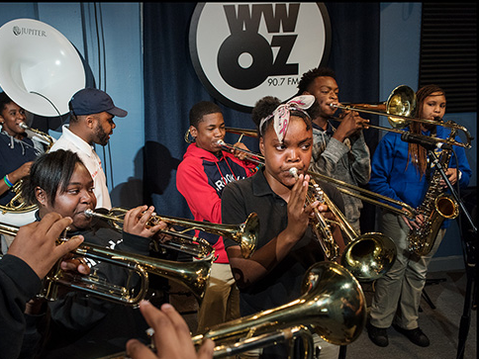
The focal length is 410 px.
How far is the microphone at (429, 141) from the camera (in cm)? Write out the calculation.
Opposite edges: (400, 137), (452, 147)
True size across the line of sight ~ 39.4 cm
Size in the image = sqrt((452 - 400)**2 + (147 - 137)**2) = 53 px
Distance from the camera = focal length * true size / size in the image = 410 * 39.4 / 53 = 304.8 cm
